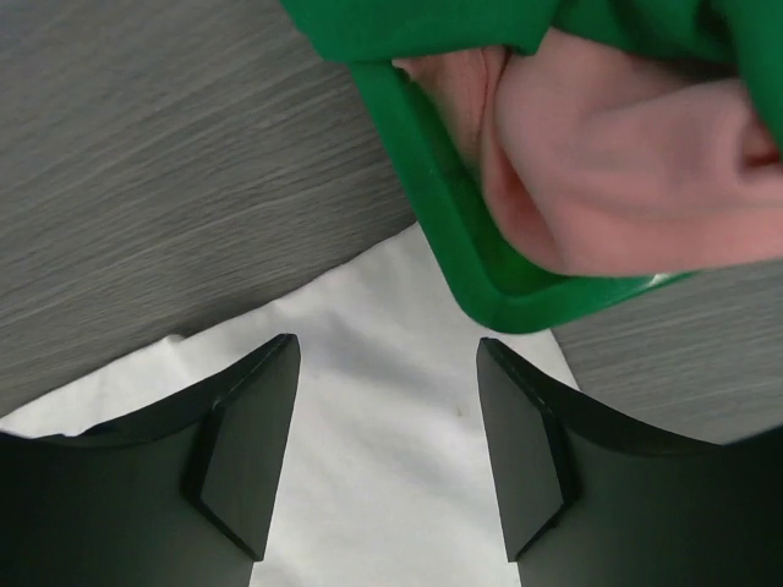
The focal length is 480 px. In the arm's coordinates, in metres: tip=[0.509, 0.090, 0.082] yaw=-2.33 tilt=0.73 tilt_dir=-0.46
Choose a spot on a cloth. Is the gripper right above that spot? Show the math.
Cloth: at (620, 165)
Where the gripper would land: (421, 312)
Error right in the image ≈ 0.060 m
Error up in the image ≈ 0.054 m
Image right, in the arm's axes = (cos(yaw), sin(yaw)) = (cos(-2.33), sin(-2.33)) = (-0.688, -0.725)
Image up, in the arm's axes = (-sin(yaw), cos(yaw)) = (0.725, -0.688)
Move = error right · image right + error up · image up = 0.060 · (-0.688, -0.725) + 0.054 · (0.725, -0.688) = (-0.002, -0.081) m
Target = tip + move = (0.509, 0.090) + (-0.002, -0.081) = (0.507, 0.009) m
Distance to move = √((-0.002)² + (-0.081)²) = 0.081 m
Lined up (within 0.02 m)? 0.081 ≥ 0.02, so no
